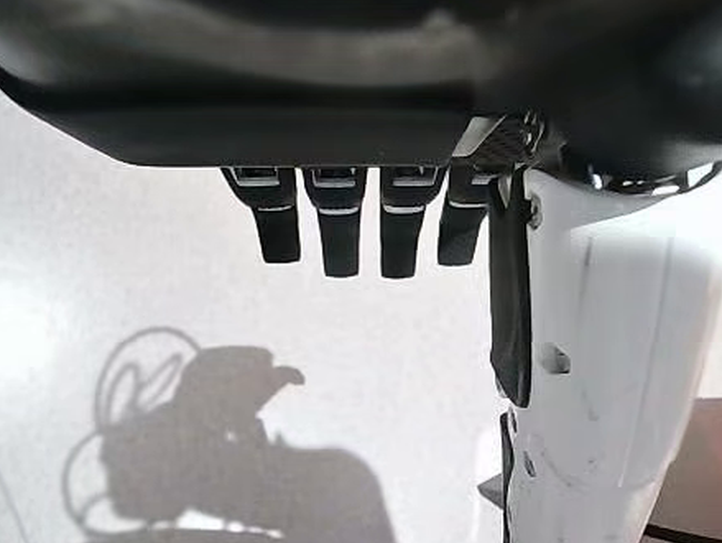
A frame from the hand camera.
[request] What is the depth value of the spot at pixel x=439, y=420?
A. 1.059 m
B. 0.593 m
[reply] B
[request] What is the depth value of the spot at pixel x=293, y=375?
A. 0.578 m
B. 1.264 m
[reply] A
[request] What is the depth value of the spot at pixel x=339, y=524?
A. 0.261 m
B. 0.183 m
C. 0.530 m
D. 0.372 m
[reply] C
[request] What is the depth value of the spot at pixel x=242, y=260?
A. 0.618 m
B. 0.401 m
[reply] A
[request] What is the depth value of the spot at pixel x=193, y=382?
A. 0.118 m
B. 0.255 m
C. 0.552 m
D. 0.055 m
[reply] C
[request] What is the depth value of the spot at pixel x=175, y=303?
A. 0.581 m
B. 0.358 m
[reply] A
